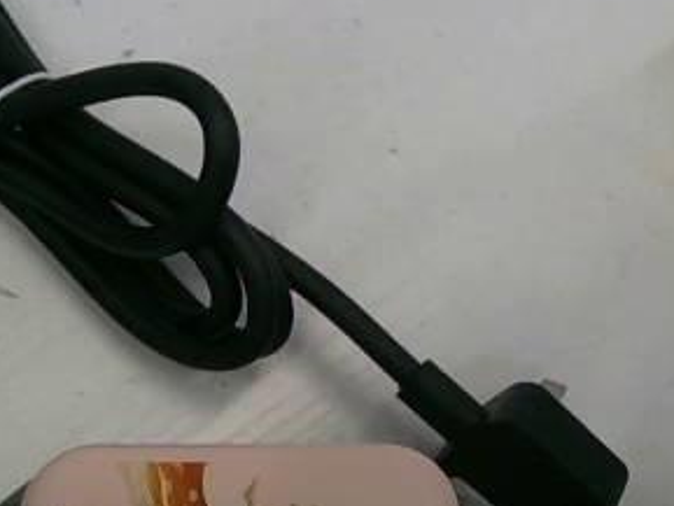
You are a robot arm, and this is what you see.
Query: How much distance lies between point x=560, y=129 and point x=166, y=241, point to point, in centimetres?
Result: roughly 12.9 cm
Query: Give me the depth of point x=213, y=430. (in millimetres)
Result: roughly 208 mm
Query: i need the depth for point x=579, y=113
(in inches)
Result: roughly 10.7 in
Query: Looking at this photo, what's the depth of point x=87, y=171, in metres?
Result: roughly 0.206 m
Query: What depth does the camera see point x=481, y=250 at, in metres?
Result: roughly 0.245 m
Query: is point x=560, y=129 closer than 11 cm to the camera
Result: no
